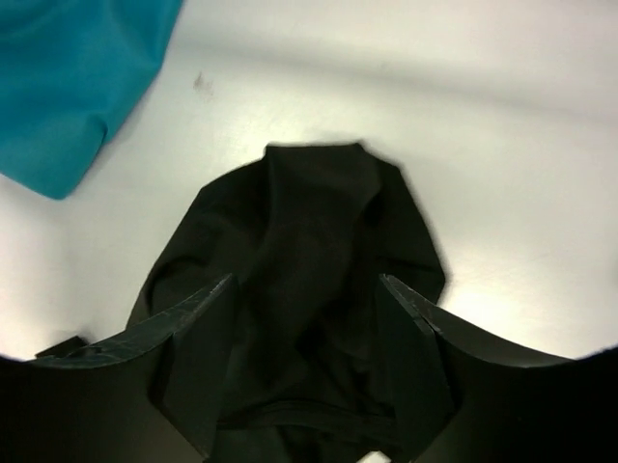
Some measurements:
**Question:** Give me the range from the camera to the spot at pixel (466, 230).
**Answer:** Roughly 0.267 meters.

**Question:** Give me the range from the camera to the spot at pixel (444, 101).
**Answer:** Roughly 0.277 meters.

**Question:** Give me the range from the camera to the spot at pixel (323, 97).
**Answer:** Roughly 0.289 meters.

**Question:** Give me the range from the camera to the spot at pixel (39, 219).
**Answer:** Roughly 0.310 meters.

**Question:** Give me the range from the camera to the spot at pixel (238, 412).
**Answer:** Roughly 0.215 meters.

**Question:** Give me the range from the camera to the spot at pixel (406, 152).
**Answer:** Roughly 0.277 meters.

